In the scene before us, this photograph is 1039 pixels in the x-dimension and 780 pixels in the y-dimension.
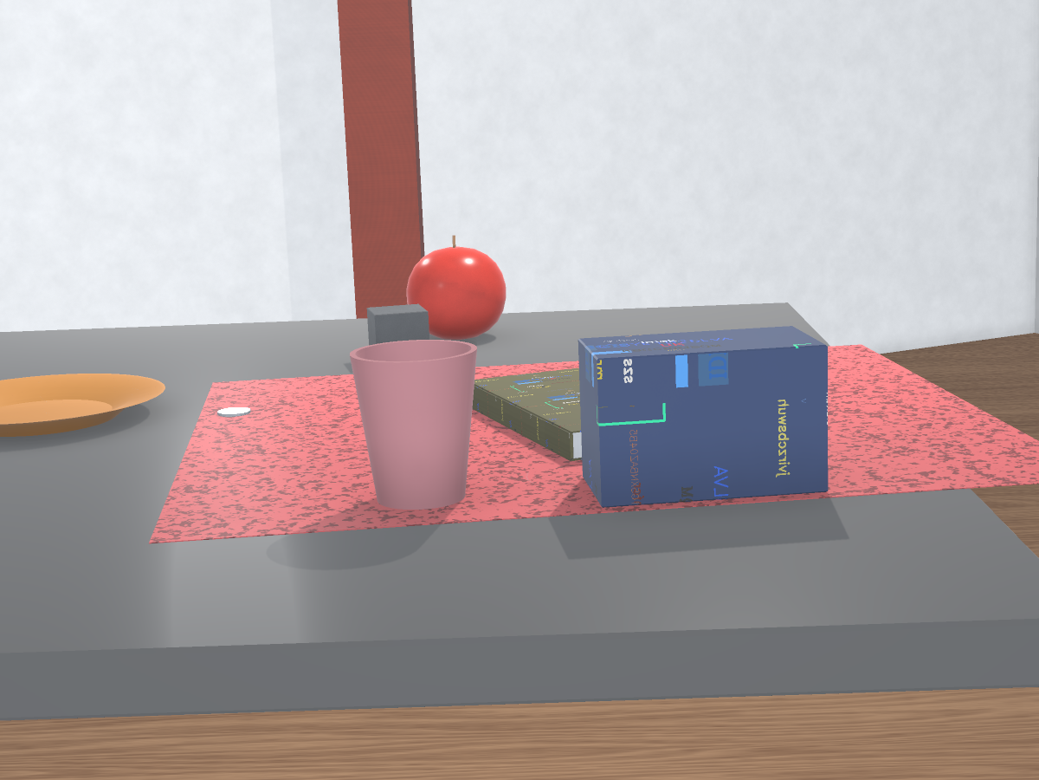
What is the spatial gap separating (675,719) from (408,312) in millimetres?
1027

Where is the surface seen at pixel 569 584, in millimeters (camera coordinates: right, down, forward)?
(22, 87, 744)

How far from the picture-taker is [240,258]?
375.8 centimetres

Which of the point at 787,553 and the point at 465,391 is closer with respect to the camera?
the point at 787,553

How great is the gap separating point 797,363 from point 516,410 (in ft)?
0.764

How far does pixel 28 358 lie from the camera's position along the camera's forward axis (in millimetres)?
1393

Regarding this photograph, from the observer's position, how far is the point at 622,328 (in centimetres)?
141.9

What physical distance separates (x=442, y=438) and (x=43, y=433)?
0.355m

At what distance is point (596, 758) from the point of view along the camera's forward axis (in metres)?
2.032

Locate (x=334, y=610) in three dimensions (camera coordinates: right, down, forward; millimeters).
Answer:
(-80, 96, 722)

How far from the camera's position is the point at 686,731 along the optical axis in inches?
82.81

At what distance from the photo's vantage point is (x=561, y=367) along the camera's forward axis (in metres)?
1.252

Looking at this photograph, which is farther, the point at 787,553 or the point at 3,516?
the point at 3,516

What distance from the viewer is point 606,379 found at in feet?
2.792

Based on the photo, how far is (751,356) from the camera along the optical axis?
857mm

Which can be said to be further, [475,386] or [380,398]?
[475,386]

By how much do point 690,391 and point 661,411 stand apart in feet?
0.060
